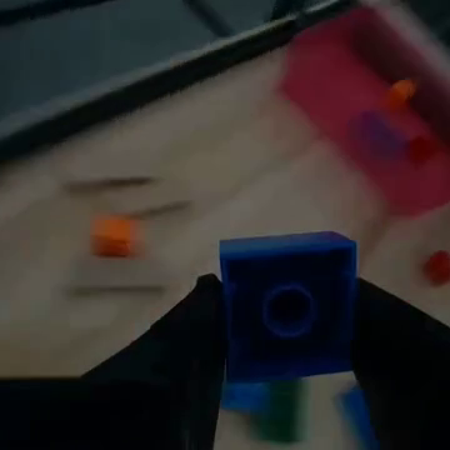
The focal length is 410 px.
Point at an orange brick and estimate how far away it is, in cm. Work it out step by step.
Pixel: (113, 229)
Endpoints: (91, 236), (136, 236)
Size in the image = 136 - 91 = 45 px
Physical size ≈ 3.4 cm
Distance = focal length × physical size / size in the image = 410 × 3.4 / 45 = 31.0 cm
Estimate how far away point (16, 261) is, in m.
0.312
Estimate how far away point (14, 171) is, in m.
0.341
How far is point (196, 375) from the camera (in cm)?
6.7
